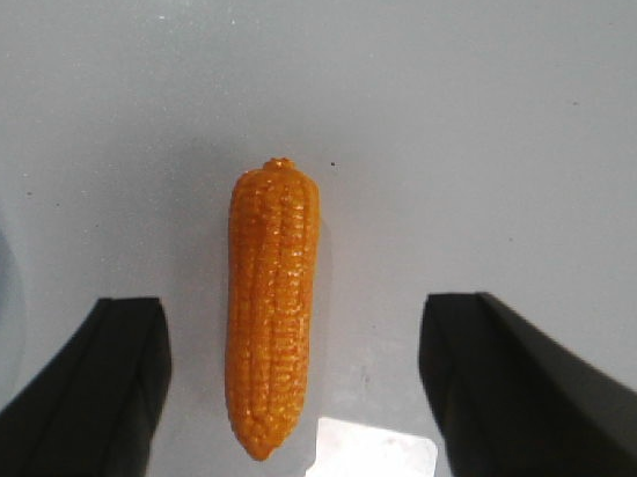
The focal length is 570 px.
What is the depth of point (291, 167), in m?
0.273
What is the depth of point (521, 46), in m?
0.317
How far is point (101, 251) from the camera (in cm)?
30.1
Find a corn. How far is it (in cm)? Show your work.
Location: (273, 217)
Endpoints: (229, 308), (310, 310)
Apparent span = √((310 - 229)² + (310 - 308)²) = 81 px
Real span ≈ 3.7 cm
Distance = focal length × real span / apparent span = 570 × 3.7 / 81 = 26.0 cm
